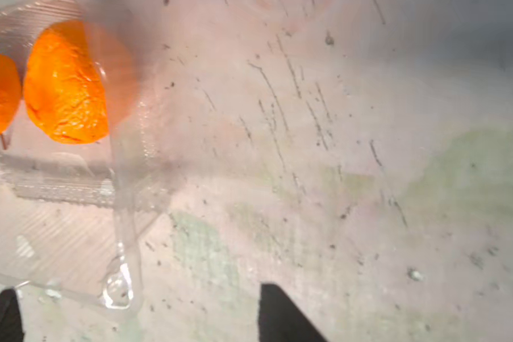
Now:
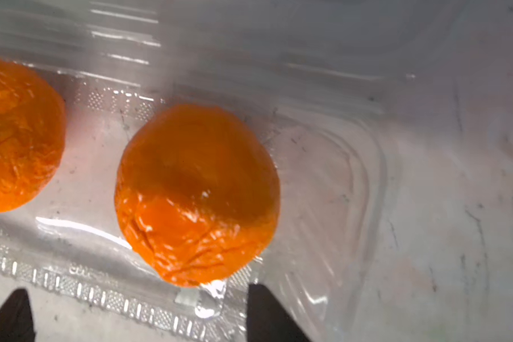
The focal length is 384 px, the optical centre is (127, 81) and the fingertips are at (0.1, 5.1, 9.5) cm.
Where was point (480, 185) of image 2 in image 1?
[252, 39]
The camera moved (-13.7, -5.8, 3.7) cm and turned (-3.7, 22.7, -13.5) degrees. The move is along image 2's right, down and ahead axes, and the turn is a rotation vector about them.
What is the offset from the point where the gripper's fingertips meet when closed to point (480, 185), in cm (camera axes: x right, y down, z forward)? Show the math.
Same point in image 1: (252, 39)
Lens distortion: small
Corrected for the turn = (252, 39) rotated by (3.7, -22.7, 13.5) degrees = (106, 28)
Parallax in x = 106 - 480 = -374 px
Pixels from centre = 106 - 127 = -21 px
Depth = (focal length * move right - pixels from centre * move ahead) / parallax = (384 * (-13.7) - (-21) * 3.7) / (-374) = (-5260.8 - (-77.7)) / (-374) = -5183.1 / (-374) = 13.9 cm
Right of the camera ~ 12.8 cm
Down from the camera ~ 3.5 cm
Offset = (right, down, depth) - fingertips = (12.8, 3.5, 13.9) - (0.1, 5.1, 9.5) = (12.7, -1.6, 4.4) cm
Is that point where the fingertips would close? no
